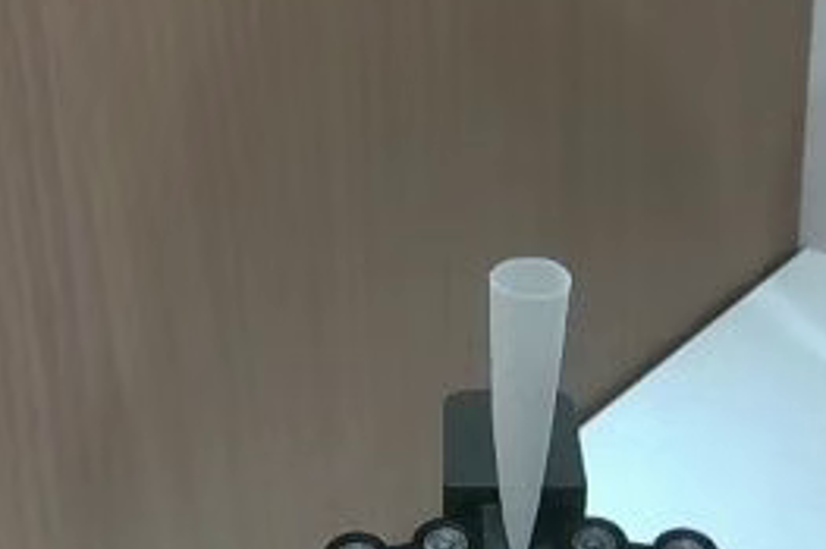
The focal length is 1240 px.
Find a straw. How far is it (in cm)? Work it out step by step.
Location: (529, 374)
Edges: (529, 258), (529, 547)
Size in the image = 547 - 258 = 289 px
True size ≈ 3.7 cm
Distance from the camera = focal length × true size / size in the image = 1240 × 3.7 / 289 = 15.9 cm
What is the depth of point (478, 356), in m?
0.589
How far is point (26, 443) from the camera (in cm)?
39.5
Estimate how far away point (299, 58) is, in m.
0.455
